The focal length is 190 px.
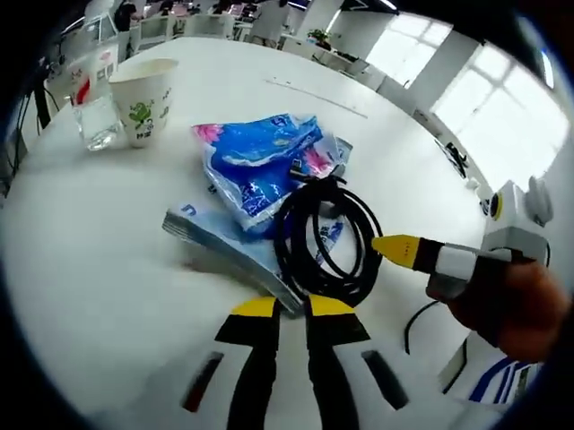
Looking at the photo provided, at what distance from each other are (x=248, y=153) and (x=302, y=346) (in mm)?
161

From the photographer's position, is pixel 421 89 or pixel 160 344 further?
pixel 421 89

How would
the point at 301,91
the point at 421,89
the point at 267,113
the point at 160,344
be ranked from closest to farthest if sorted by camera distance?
1. the point at 160,344
2. the point at 267,113
3. the point at 301,91
4. the point at 421,89

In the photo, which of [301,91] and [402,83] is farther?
[402,83]

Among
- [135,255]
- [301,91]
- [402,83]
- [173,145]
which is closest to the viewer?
[135,255]

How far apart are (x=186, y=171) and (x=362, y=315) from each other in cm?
20.9

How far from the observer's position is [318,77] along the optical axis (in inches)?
20.24

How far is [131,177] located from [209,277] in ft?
0.396

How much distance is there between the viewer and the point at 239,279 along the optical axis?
0.127 meters

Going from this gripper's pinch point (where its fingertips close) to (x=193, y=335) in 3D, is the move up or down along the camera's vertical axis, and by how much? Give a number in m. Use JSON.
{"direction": "down", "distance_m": 0.030}

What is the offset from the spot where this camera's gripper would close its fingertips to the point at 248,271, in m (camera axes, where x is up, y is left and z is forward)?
(0.010, 0.028, 0.000)

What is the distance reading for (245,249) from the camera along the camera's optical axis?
0.132 meters

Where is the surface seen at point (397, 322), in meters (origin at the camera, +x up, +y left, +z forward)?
(-0.116, -0.110, 0.153)

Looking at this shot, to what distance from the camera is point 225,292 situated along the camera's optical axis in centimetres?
11.8

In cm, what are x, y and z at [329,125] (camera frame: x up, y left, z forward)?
(15.5, -6.5, 30.7)

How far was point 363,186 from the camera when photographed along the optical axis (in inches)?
9.60

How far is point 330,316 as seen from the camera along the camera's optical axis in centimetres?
8.2

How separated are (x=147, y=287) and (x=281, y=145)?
165 mm

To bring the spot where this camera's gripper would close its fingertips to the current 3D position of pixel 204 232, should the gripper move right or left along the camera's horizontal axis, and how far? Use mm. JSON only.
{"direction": "left", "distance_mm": 54}

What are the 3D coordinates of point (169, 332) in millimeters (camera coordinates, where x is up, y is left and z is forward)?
(-79, 82, 87)

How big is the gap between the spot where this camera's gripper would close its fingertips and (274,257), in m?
0.025

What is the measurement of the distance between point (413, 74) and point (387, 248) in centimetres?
382.4

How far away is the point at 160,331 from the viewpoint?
84 millimetres

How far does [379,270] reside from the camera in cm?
18.0

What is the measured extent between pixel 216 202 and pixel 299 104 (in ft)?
0.871

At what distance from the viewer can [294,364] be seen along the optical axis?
0.106m

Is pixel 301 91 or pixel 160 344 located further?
pixel 301 91
